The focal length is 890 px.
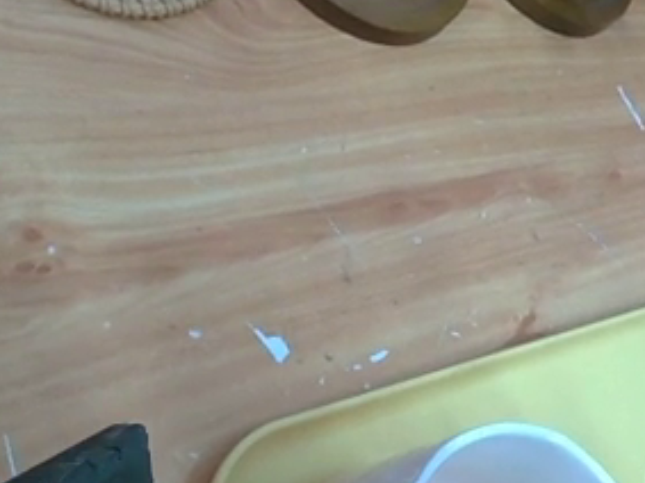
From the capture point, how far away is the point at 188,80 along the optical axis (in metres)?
0.331

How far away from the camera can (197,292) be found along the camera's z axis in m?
0.300

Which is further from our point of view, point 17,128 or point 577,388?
point 577,388

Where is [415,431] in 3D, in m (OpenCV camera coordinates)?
(0.034, 0.069, 0.317)

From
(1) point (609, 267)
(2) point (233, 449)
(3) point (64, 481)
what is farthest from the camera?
(1) point (609, 267)

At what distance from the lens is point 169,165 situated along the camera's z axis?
1.031ft

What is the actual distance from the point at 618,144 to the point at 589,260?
0.075 metres

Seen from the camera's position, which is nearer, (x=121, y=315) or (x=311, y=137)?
(x=121, y=315)

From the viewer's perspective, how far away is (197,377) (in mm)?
288

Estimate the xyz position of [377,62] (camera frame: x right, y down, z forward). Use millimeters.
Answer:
(23, -73, 380)

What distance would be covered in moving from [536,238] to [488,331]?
0.057 meters

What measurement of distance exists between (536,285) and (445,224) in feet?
0.165

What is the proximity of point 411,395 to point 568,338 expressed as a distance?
0.084 m

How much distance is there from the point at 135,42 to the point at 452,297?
150 mm

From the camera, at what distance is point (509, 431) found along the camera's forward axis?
0.224m

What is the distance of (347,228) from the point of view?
340mm

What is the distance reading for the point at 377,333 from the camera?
328 millimetres

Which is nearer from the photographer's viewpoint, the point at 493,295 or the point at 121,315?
the point at 121,315

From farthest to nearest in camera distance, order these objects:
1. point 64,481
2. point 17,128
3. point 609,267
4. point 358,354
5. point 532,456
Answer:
point 609,267, point 358,354, point 17,128, point 532,456, point 64,481

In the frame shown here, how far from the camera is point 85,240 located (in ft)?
0.948

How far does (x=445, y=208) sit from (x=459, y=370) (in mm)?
74

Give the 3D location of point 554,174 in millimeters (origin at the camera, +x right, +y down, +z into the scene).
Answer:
(107, -31, 408)

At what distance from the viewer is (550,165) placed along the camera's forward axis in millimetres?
409
